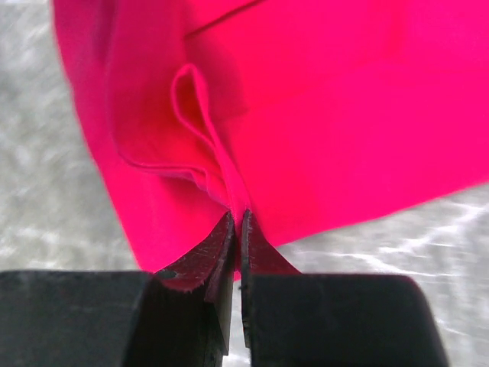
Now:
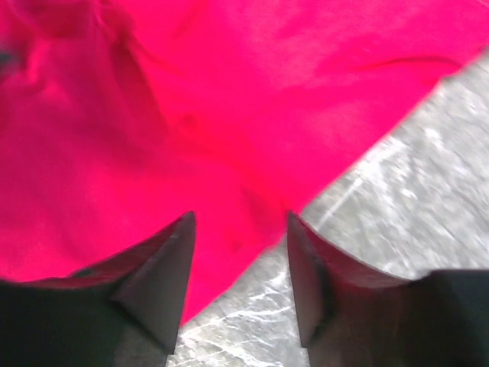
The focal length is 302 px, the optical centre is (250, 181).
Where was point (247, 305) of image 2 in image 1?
[376, 253]
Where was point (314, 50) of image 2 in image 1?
out of view
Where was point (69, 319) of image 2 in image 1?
on the gripper
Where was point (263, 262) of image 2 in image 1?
[413, 219]
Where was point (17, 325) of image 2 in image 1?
on the gripper
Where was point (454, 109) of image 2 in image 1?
out of view
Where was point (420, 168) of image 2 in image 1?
out of view
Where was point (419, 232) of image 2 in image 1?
out of view
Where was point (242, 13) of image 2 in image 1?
out of view
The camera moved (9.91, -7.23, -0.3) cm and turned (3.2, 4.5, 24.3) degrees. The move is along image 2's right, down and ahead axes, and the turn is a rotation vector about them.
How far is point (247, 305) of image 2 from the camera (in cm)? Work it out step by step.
In image 1: (376, 253)
Lens distortion: small
Without the rotation = (376, 253) rotated by (-3.2, -4.5, -24.3) degrees = (372, 216)
Shift in x = 372 - 247 = 125 px
Pixels from centre = 372 - 250 = 122 px
Depth = (focal length * move right - pixels from centre * move ahead) / shift = (302 * 9.91 - 122 * (-0.3)) / 125 = (2992.82 - (-36.6)) / 125 = 3029.42 / 125 = 24.2 cm
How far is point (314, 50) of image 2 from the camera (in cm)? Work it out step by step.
In image 1: out of view, so can't triangulate
Estimated depth ≈ 21.2 cm
